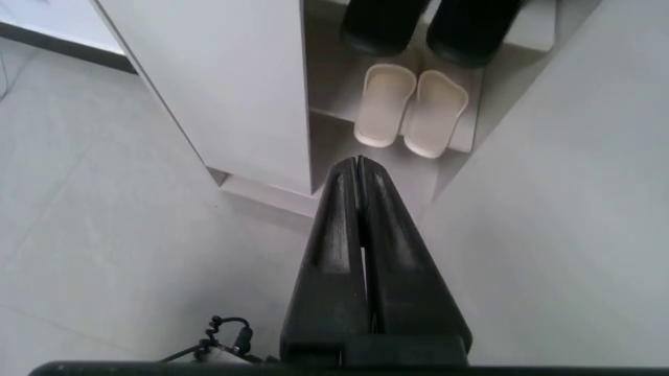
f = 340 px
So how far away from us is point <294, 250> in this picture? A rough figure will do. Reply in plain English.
About 86 cm.
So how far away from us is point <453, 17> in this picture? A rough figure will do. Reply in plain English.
About 39 cm.
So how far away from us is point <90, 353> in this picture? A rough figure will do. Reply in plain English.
About 78 cm.
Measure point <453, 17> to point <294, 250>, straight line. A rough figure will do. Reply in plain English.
Estimated: 63 cm.
